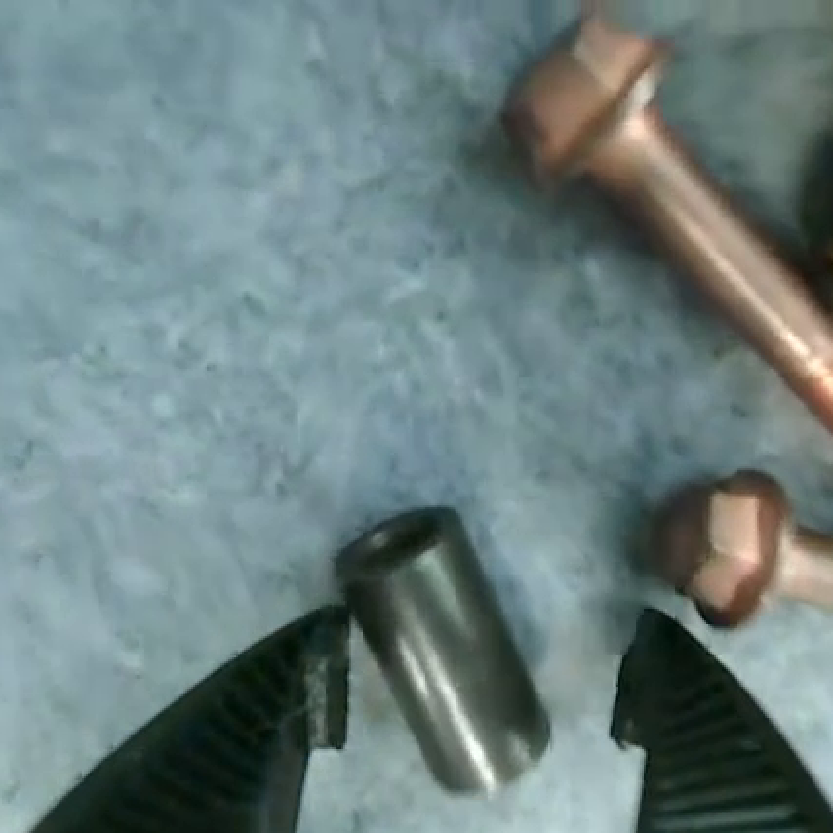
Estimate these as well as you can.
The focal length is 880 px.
the dark sleeve tip-to-tip length	3.7 centimetres
width of the dark sleeve	1.7 centimetres
measured depth of the dark sleeve	10.8 centimetres
